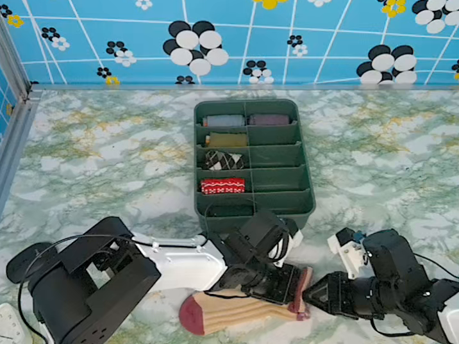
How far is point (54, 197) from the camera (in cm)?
102.4
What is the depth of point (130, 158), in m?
1.088
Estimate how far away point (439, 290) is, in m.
0.655
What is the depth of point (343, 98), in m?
1.204
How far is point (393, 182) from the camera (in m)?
1.043
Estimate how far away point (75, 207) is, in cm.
101.1
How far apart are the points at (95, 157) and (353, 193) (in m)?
0.584
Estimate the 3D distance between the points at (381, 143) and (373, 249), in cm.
45.3
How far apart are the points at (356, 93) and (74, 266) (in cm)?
91.2
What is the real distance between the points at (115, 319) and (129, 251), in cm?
7.3
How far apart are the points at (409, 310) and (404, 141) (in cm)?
53.6
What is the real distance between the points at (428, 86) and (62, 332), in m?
1.107
